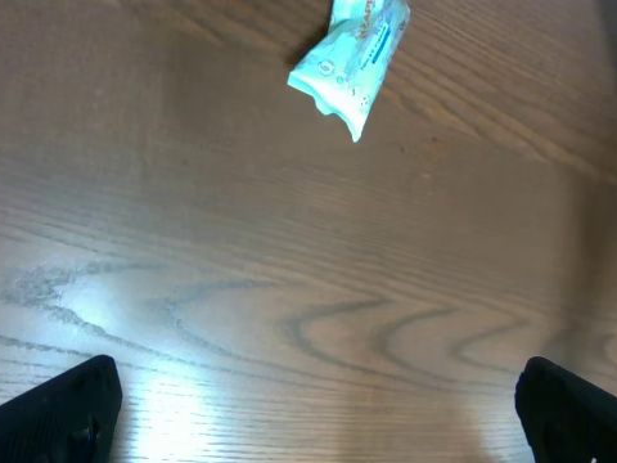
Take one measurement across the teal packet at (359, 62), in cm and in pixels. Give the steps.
True size ≈ 6.0 cm
Endpoints: (319, 45), (385, 73)
Size in the image = √((385 - 319)² + (73 - 45)²) = 72 px
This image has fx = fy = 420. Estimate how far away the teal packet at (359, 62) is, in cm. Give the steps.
Distance from the camera = focal length × true size / size in the image = 420 × 6.0 / 72 = 35.0 cm
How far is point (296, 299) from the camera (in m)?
0.38
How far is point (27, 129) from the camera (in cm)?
29.4
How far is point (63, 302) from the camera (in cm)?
31.7
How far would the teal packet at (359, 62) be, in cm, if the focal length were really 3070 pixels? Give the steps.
Distance from the camera = focal length × true size / size in the image = 3070 × 6.0 / 72 = 255.8 cm
